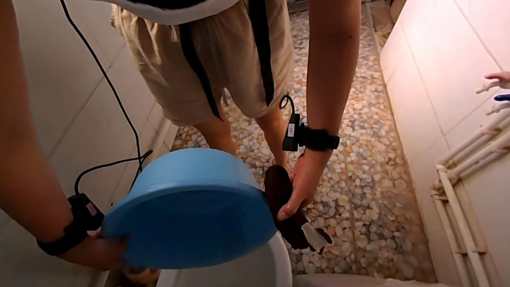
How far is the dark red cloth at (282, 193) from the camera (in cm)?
42.2
